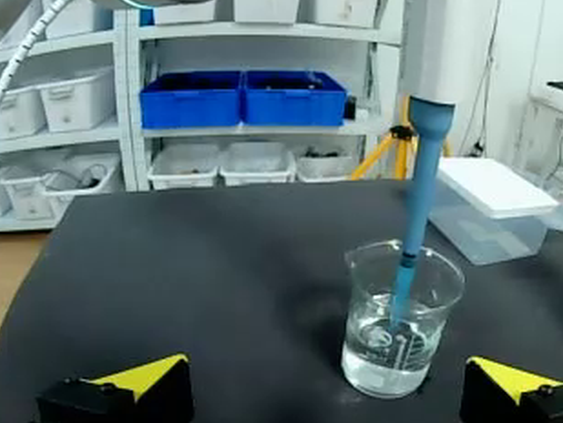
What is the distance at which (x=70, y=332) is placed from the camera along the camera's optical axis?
25.9 centimetres

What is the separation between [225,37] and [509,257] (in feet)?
6.306

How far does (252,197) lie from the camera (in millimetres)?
463

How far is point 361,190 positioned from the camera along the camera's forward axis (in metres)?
0.487

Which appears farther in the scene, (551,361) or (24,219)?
(24,219)

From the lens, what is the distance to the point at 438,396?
0.213 meters

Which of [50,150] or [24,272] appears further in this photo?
[50,150]

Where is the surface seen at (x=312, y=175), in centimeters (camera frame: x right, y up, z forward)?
(15.4, 17.9, 192.4)

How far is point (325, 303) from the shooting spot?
0.299 metres

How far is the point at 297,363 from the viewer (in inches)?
9.63

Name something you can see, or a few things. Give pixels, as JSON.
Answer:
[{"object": "beaker", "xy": [401, 325]}]

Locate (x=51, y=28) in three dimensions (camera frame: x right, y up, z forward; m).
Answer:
(-1.017, 0.787, 1.312)

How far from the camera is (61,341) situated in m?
0.249

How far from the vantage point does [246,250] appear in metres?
0.366

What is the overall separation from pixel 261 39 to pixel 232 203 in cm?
174.0

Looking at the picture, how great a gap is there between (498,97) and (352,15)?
1.413 metres

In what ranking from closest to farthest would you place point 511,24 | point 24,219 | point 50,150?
point 24,219, point 50,150, point 511,24

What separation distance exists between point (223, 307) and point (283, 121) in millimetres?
1316
